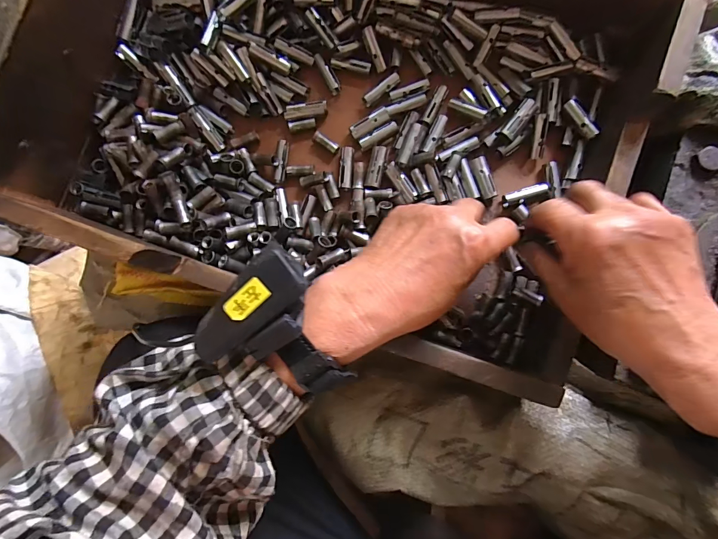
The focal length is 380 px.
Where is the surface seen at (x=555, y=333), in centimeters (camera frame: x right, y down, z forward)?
(14.5, 4.7, 27.7)

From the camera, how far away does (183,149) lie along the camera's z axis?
31.6 centimetres

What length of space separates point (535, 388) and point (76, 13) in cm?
44.9

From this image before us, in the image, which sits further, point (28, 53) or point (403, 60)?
point (403, 60)

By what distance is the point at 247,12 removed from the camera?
0.329m

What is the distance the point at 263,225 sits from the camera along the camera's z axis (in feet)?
1.047

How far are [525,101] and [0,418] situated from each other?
0.643 metres

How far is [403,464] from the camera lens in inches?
12.59

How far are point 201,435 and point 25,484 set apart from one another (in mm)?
116

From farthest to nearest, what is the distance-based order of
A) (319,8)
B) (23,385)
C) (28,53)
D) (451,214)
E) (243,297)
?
(23,385) > (319,8) > (28,53) > (451,214) > (243,297)

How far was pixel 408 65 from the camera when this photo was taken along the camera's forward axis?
1.117ft

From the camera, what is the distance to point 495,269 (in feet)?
1.087

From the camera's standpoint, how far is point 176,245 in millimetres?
313

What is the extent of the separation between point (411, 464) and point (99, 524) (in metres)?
0.226

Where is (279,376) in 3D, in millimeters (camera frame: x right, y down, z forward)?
(-47, 63, 222)

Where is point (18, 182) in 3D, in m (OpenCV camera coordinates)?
(-0.266, -0.068, 0.294)

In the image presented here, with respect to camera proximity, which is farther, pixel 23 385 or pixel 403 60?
pixel 23 385

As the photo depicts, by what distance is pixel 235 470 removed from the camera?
210mm

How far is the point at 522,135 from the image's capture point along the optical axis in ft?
1.075

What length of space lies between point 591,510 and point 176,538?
1.018ft

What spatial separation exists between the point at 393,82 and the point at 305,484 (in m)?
0.382

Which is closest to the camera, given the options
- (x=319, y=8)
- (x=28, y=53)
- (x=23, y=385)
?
(x=28, y=53)

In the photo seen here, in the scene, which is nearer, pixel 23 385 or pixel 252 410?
pixel 252 410
